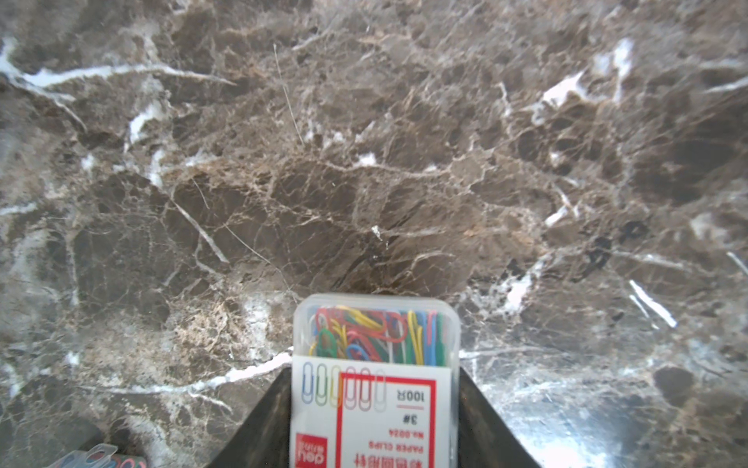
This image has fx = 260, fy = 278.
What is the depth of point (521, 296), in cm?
12.4
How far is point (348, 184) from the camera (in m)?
0.132
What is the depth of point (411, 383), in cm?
7.7
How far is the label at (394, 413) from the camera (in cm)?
7.7
